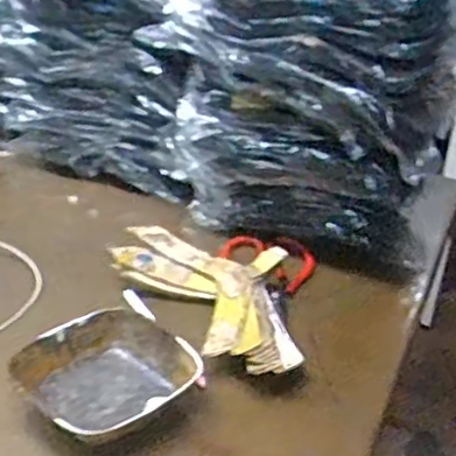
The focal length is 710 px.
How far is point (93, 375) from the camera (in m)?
0.57
